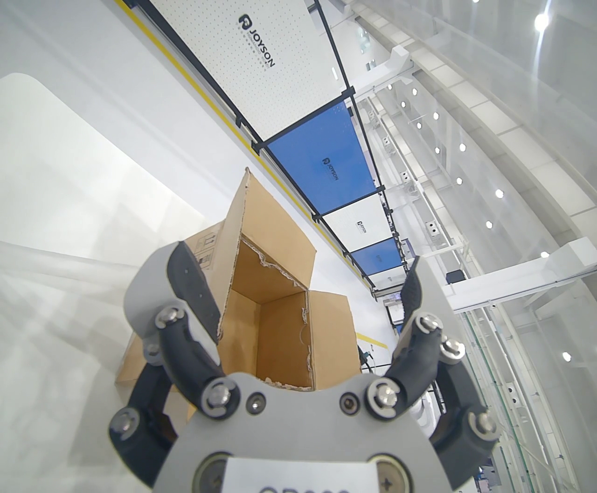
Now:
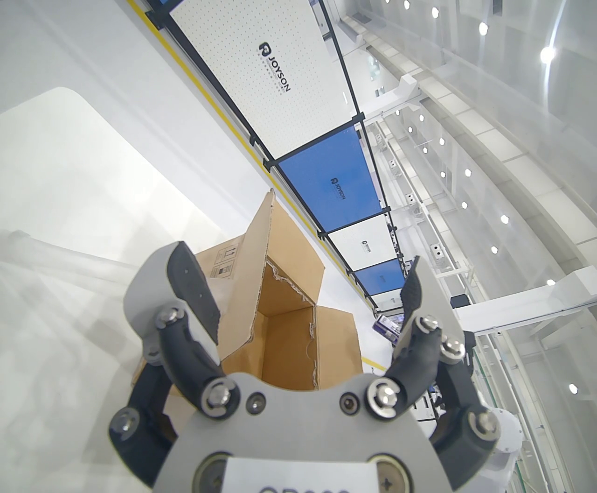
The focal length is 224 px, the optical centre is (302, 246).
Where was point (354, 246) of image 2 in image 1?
[349, 227]
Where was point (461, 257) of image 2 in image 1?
[456, 234]
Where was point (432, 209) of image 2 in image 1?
[427, 187]
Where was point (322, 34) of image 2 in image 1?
[306, 5]
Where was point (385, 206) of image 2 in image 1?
[379, 185]
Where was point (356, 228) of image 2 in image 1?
[351, 208]
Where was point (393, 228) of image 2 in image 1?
[388, 209]
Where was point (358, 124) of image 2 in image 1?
[348, 100]
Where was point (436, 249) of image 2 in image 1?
[432, 226]
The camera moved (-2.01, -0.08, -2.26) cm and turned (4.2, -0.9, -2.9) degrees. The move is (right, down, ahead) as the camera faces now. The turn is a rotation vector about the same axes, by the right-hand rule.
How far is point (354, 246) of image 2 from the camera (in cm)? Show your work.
Same point in image 1: (349, 227)
Lens distortion: small
Corrected for the turn = (349, 227) rotated by (-4.2, 0.9, 2.9) degrees = (353, 246)
Parallax in x = 353 - 354 = -1 px, too small to triangulate
Depth ~ 358.2 cm
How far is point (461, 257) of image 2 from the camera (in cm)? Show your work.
Same point in image 1: (456, 234)
Lens distortion: small
Corrected for the turn = (456, 234) rotated by (-4.2, 0.9, 2.9) degrees = (461, 258)
Parallax in y = 258 - 257 = 1 px, too small to triangulate
Depth ~ 590.9 cm
